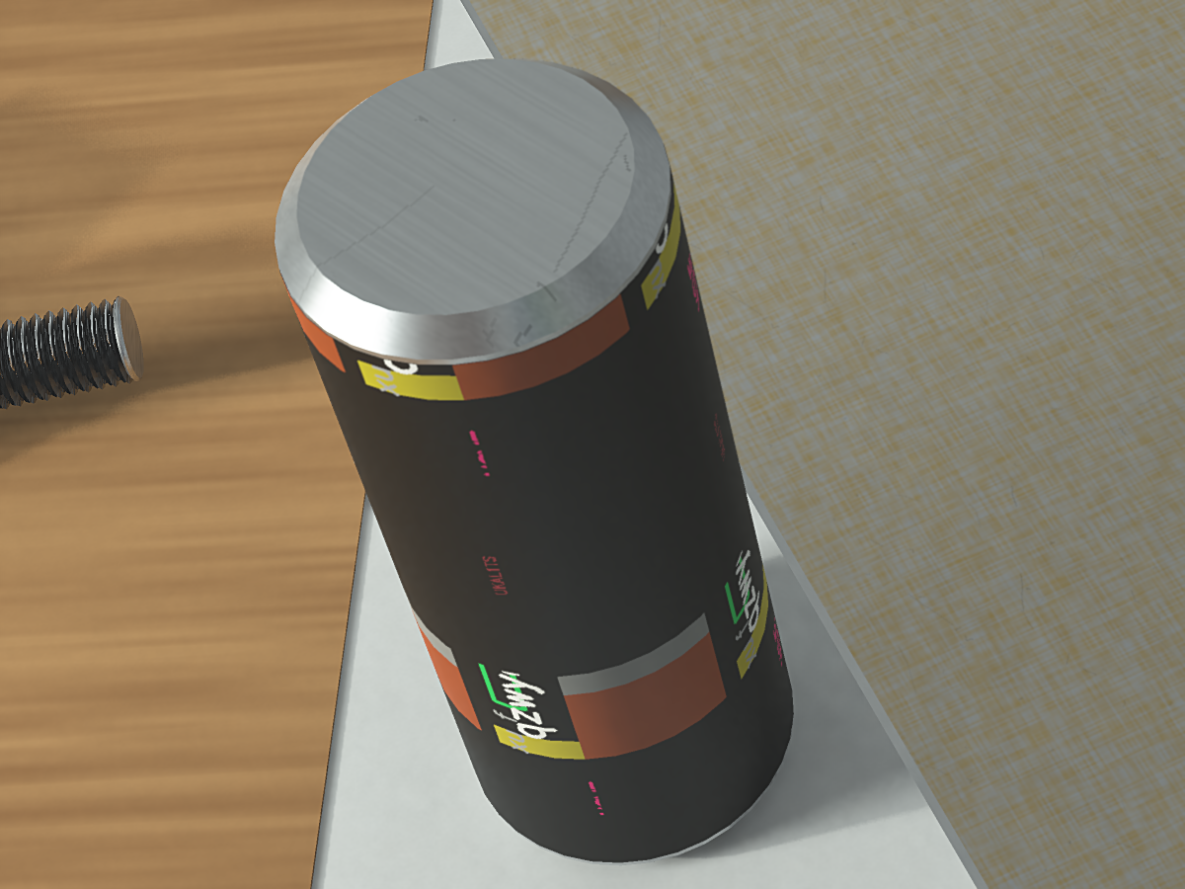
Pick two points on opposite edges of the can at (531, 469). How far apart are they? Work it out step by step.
Actual span ≈ 5.2 cm
Opposite edges: (380, 529), (723, 395)
Span in pixels = √((723 − 380)² + (529 − 395)²) = 368 px
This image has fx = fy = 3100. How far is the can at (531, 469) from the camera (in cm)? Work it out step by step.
Depth = focal length × actual span ÷ span in pixels = 3100 × 5.2 ÷ 368 = 43.8 cm
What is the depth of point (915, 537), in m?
1.69
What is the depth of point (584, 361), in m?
0.40
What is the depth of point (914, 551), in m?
1.69
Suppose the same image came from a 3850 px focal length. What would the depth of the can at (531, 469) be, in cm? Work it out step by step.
Depth = focal length × actual span ÷ span in pixels = 3850 × 5.2 ÷ 368 = 54.4 cm
